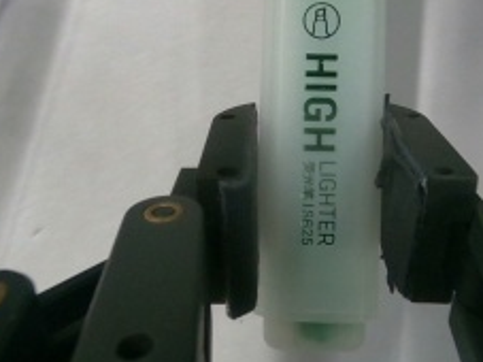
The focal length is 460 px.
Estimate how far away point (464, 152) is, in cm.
13.4
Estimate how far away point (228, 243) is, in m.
0.069
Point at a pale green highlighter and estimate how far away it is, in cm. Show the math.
Location: (322, 86)
Edges: (259, 139), (379, 141)
Size in pixels = √((379 − 259)² + (141 − 139)²) = 120 px
Actual size ≈ 2.1 cm
Depth = focal length × actual size / size in pixels = 460 × 2.1 / 120 = 8.1 cm
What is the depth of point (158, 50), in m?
0.151
